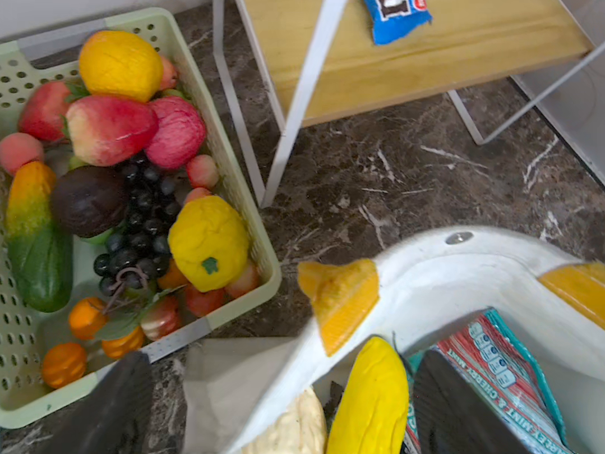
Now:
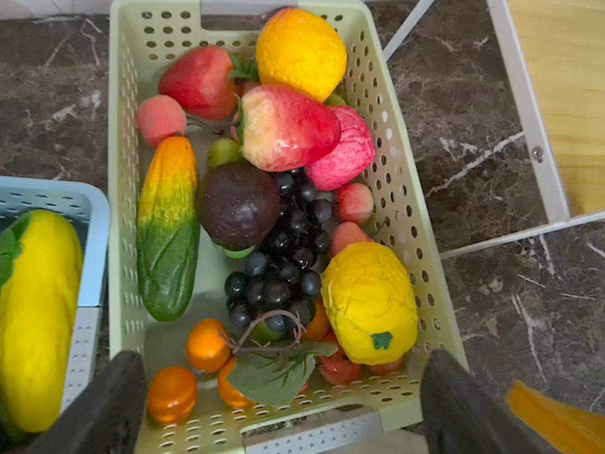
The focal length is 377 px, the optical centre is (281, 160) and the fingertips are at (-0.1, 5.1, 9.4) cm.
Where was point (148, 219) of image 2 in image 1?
[12, 234]
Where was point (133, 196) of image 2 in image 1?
out of view
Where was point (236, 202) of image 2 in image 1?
[73, 197]
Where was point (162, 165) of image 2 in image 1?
[17, 188]
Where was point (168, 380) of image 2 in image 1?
[56, 353]
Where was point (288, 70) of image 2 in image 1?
[102, 81]
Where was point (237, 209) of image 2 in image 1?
[76, 202]
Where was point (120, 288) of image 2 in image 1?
out of view
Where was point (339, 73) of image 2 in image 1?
[149, 71]
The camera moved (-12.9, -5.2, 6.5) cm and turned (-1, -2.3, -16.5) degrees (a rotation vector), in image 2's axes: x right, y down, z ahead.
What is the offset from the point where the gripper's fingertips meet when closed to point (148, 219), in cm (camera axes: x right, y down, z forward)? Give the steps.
Same point in image 1: (12, 234)
Lens distortion: small
With the camera's turn undone = (12, 234) rotated by (1, 2.3, 16.5) degrees = (26, 150)
Parallax in x = 26 - 148 = -122 px
Pixels from centre = 26 - 281 = -255 px
Depth = (focal length * move right - pixels from centre * move ahead) / parallax = (377 * (-12.9) - (-255) * 6.5) / (-122) = (-4863.3 - (-1657.5)) / (-122) = -3205.8 / (-122) = 26.3 cm
Right of the camera ≈ -9.3 cm
Down from the camera ≈ 3.8 cm
Offset = (right, down, depth) - fingertips = (-9.3, 3.8, 26.3) - (-0.1, 5.1, 9.4) = (-9.2, -1.3, 16.9) cm
Between the fingers? no
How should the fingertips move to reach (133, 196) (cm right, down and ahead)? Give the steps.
Same point in image 1: out of view, so can't triangulate
Depth by eye ≈ 27.4 cm
Right of the camera ≈ -10.8 cm
Down from the camera ≈ 2.4 cm
Offset = (right, down, depth) - fingertips = (-10.8, 2.4, 27.4) - (-0.1, 5.1, 9.4) = (-10.7, -2.7, 18.0) cm
Between the fingers? no
